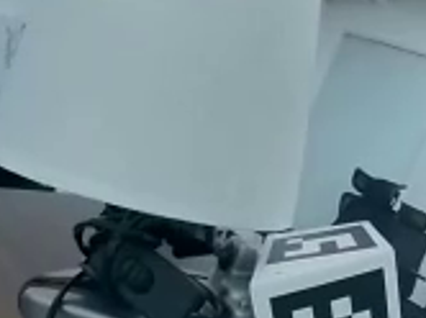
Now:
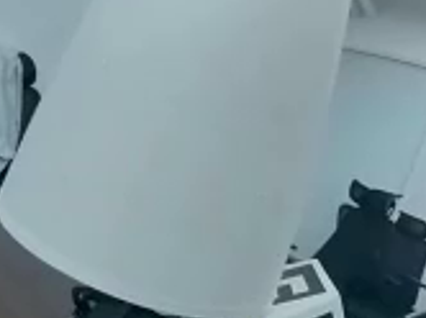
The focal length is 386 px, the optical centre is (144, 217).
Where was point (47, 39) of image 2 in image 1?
[52, 13]
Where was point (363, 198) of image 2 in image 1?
[366, 187]
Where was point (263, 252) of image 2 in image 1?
moved
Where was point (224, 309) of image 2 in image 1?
moved
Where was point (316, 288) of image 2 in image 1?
moved
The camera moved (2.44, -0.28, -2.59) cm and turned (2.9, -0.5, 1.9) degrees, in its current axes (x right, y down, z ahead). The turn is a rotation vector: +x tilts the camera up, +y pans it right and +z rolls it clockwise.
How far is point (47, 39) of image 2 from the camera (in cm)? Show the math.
In image 1: (52, 13)
Lens distortion: too large to triangulate
Depth by eye ≈ 182.8 cm
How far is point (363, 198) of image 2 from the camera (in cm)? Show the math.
In image 1: (366, 187)
Lens distortion: too large to triangulate
Depth by eye ≈ 216.6 cm
